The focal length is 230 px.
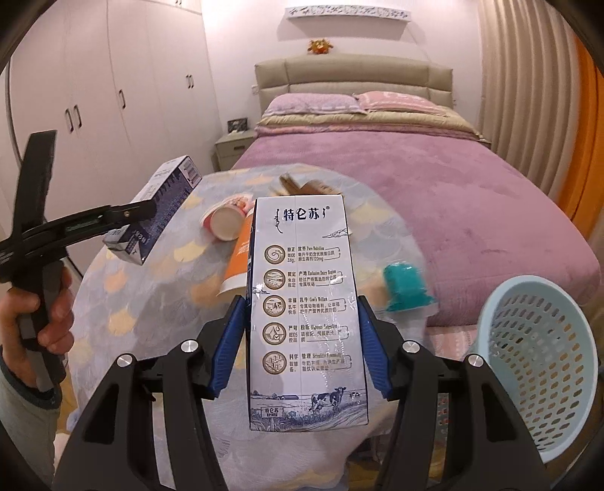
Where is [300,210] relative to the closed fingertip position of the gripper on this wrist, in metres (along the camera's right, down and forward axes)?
(-0.002, -0.058, 0.007)

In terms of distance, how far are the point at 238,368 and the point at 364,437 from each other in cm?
12.4

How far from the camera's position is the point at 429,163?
0.91 m

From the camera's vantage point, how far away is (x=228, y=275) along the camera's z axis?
0.732 ft

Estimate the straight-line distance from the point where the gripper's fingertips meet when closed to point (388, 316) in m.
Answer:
0.11

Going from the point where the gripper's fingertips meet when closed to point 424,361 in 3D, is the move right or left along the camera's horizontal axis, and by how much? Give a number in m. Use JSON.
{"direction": "right", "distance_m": 0.040}

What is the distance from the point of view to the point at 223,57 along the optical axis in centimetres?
164.3

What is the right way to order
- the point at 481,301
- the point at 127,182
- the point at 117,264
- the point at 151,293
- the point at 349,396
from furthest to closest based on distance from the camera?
the point at 127,182
the point at 481,301
the point at 117,264
the point at 151,293
the point at 349,396

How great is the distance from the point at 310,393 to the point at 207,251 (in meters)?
0.26

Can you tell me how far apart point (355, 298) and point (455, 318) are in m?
0.46

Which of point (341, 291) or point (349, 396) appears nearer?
point (349, 396)

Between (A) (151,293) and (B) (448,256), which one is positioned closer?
(A) (151,293)

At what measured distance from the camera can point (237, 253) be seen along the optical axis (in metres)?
0.24

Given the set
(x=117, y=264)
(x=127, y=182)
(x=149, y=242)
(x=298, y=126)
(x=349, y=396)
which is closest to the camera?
(x=349, y=396)

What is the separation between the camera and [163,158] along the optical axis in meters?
1.32

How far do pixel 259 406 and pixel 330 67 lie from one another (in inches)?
86.27

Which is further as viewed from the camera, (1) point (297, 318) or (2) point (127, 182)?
(2) point (127, 182)

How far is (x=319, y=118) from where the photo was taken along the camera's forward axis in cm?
138.5

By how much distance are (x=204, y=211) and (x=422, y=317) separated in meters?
0.36

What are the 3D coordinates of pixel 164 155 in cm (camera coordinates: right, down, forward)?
(-95.7, -63.1, 132.8)

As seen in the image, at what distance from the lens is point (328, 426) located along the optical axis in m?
0.08

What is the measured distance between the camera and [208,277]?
26.7cm

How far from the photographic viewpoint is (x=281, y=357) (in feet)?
0.32

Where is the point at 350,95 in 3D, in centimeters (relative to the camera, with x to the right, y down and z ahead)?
(40.1, -126.4, 162.5)

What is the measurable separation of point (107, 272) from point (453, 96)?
9.084 feet

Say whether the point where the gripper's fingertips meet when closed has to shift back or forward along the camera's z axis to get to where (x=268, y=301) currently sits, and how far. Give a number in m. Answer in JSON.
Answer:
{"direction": "back", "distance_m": 0.020}

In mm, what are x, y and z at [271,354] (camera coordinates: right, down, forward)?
(-14, 49, 97)
